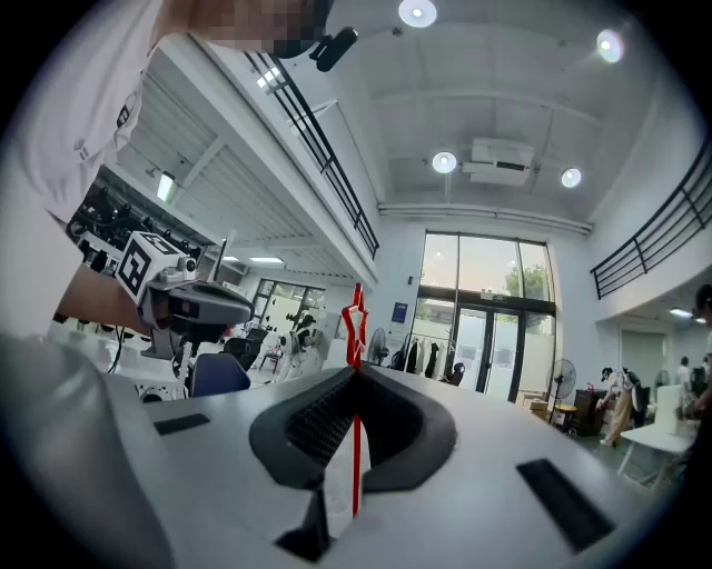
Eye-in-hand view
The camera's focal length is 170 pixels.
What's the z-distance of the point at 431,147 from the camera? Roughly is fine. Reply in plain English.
Seen from the camera, the point at 431,147 lies at a depth of 11 ft.
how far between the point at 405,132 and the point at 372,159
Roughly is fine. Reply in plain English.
Between the point at 405,132 and the point at 372,159, the distance is 3 ft.
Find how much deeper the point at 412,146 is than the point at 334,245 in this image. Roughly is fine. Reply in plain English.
Behind the point at 334,245, at a greater camera distance, sits the point at 412,146, by 3 ft.
